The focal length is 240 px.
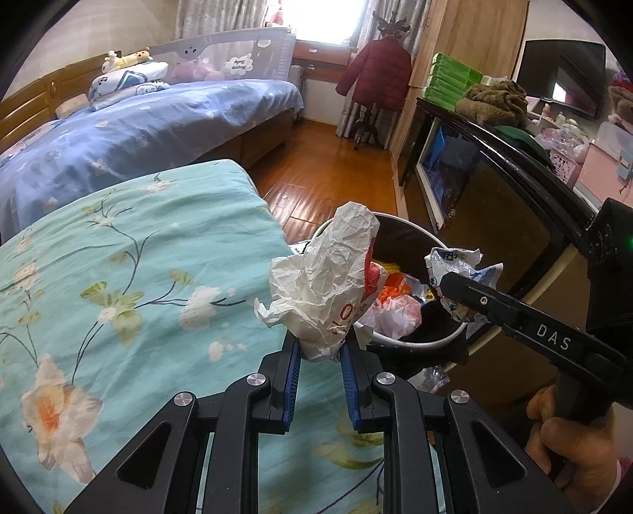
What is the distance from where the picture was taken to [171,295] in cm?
16.0

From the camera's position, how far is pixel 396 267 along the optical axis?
34.5 cm

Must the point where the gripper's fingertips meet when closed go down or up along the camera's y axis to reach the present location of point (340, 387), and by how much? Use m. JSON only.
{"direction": "down", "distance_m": 0.038}

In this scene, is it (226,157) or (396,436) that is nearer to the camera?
(396,436)

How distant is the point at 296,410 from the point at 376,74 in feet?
6.707

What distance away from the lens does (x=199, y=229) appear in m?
0.211

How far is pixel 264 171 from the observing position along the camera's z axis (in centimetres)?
126.5

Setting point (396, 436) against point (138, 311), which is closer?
point (396, 436)

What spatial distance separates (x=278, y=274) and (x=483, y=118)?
931 mm

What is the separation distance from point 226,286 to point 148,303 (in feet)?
0.212

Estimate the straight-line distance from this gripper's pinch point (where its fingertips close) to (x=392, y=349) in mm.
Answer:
84

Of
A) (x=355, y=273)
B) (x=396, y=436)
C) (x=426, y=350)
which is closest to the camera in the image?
(x=396, y=436)

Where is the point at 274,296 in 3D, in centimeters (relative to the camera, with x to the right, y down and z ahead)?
(-2.0, 1.1, 10.6)

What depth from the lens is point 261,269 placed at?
0.631ft

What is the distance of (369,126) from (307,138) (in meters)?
0.597

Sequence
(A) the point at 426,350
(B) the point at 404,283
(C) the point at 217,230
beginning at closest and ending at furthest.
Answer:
(A) the point at 426,350
(C) the point at 217,230
(B) the point at 404,283

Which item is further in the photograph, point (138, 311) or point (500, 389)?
point (500, 389)

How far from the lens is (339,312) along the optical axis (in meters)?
0.098

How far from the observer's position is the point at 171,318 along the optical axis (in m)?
0.147

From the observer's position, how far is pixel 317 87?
1.875 metres

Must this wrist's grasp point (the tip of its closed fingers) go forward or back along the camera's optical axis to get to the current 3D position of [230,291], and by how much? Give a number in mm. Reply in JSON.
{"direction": "forward", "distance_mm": 41}

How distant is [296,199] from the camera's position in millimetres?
1135

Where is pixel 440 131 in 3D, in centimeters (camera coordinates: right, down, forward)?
(49.5, -57.7, 79.5)

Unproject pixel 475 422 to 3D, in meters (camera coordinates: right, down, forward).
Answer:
(0.046, 0.044, 0.051)

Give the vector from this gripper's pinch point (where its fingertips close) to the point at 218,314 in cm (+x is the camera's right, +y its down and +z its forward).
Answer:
(-7.0, -0.5, 2.8)

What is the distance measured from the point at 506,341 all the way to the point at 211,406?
1.345 feet

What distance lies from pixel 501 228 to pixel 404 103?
67.94 inches
